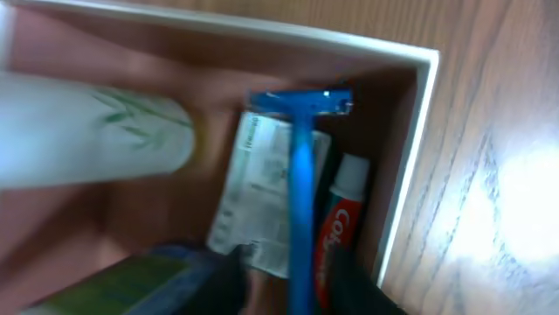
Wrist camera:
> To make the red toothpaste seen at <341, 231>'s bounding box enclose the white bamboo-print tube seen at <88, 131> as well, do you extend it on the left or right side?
left
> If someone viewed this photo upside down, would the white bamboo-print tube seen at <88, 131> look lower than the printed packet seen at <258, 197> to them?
yes
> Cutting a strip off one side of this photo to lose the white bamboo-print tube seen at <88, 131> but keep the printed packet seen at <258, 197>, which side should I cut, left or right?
left
